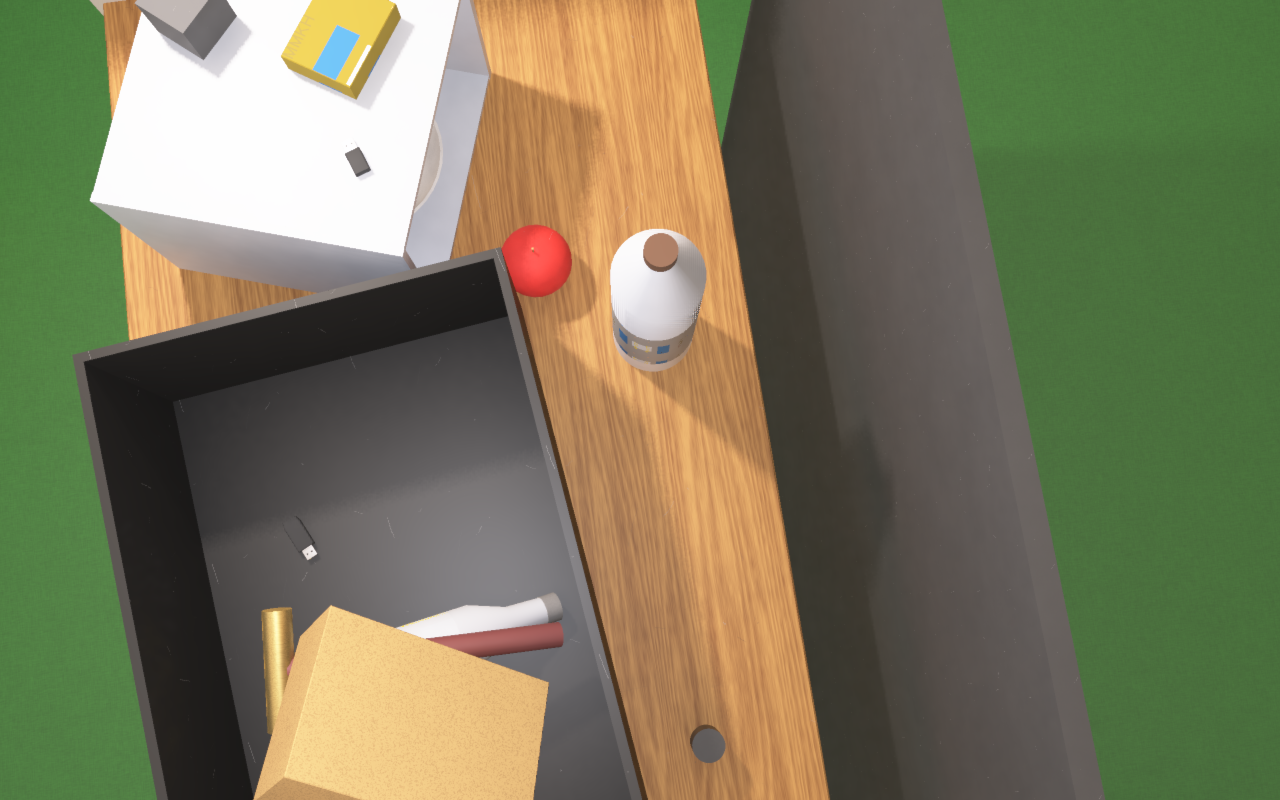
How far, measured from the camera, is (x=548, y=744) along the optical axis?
4.074 ft

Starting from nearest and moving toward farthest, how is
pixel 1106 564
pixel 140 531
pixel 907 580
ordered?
1. pixel 140 531
2. pixel 907 580
3. pixel 1106 564

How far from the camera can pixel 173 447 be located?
1263 mm

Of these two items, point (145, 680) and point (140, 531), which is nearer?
point (145, 680)

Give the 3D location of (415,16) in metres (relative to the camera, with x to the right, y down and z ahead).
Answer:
(-0.214, -0.366, 1.142)

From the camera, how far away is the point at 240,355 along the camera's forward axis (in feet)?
3.923

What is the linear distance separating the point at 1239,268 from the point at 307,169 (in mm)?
1834

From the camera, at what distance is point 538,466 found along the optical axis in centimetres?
129.1

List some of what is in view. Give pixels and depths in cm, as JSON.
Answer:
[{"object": "bottle", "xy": [656, 298], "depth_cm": 105.9}, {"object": "USB stick", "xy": [300, 537], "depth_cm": 126.5}]

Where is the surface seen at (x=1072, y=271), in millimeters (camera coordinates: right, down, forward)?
(813, -242, 2247)

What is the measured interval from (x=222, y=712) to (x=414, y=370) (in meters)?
0.402

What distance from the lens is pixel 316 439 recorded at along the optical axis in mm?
1293

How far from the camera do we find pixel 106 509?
1062mm

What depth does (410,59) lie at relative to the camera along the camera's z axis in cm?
113.4

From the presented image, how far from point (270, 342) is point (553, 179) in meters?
0.370

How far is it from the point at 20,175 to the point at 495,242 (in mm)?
1387

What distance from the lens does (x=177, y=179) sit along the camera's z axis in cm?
111.2

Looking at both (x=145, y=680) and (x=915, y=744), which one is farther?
(x=915, y=744)
